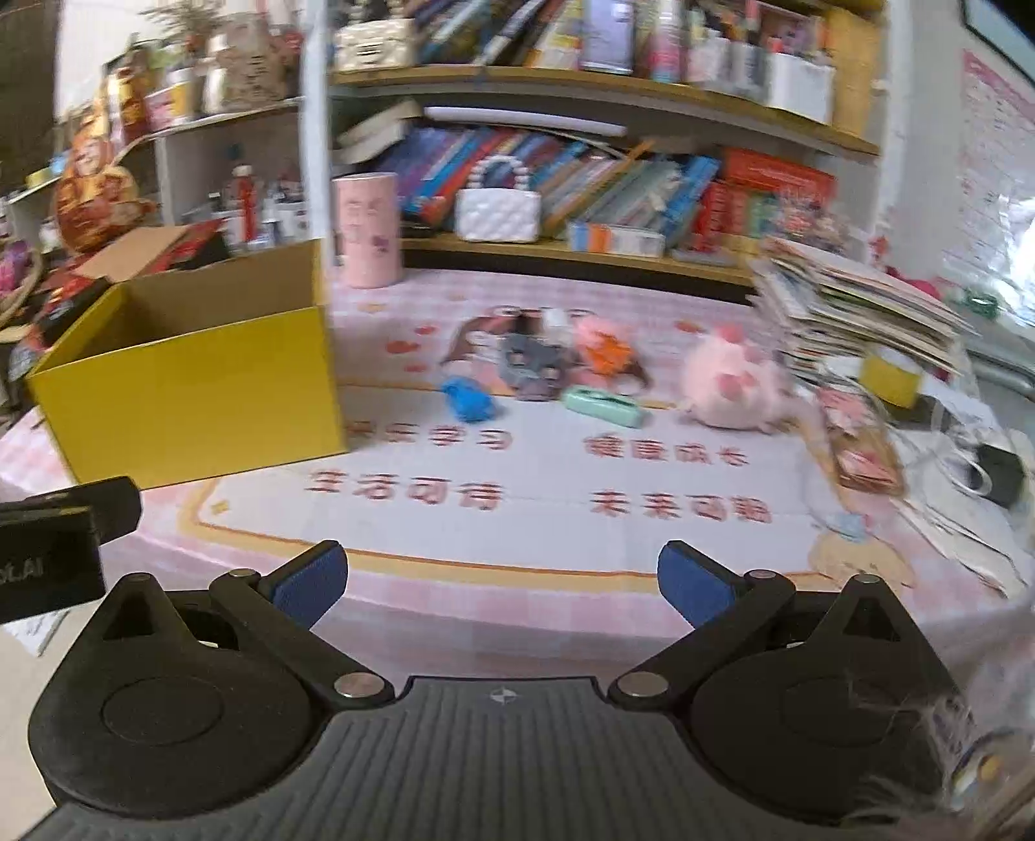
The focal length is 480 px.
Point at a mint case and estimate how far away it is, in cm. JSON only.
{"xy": [602, 406], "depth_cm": 41.4}
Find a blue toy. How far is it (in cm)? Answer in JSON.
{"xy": [468, 400], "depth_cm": 39.6}
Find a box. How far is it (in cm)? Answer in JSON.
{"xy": [195, 395], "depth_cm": 28.9}
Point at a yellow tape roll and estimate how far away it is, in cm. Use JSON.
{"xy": [890, 376], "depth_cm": 43.3}
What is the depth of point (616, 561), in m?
0.292
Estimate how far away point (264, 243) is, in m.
0.845
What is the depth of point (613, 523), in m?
0.319
